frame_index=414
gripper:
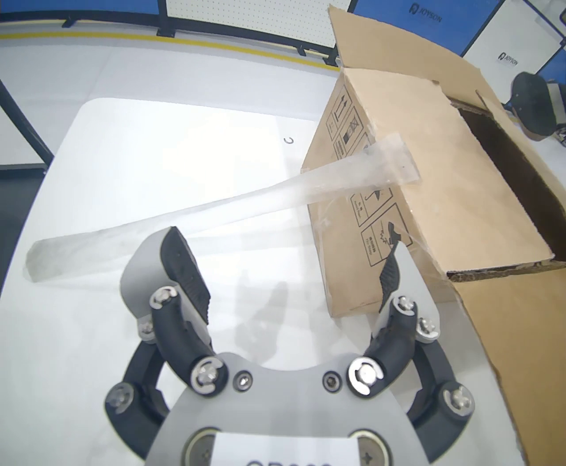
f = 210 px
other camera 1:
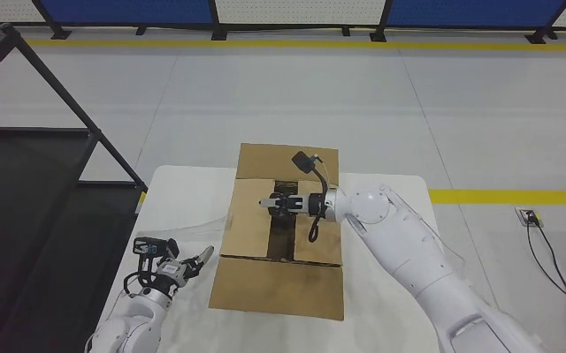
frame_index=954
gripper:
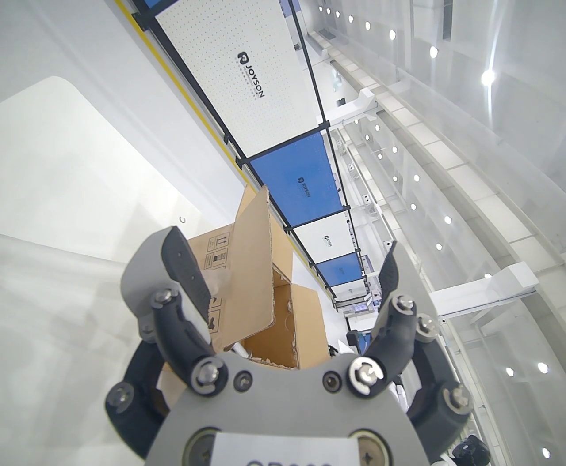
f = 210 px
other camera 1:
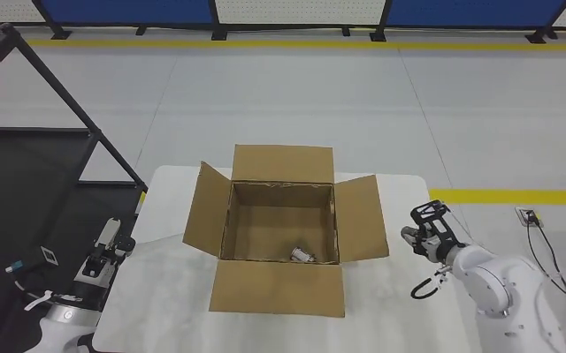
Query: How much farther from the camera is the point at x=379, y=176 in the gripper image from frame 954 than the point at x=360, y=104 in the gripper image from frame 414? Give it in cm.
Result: 735.6
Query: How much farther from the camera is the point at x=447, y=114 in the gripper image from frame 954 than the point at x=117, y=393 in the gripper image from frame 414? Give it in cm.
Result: 515.5
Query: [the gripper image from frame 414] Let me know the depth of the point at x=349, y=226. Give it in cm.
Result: 20.9
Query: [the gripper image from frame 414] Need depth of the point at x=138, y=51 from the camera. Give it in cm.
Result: 144.2
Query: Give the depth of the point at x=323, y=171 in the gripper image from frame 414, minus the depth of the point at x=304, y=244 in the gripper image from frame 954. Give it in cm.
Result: -403.0
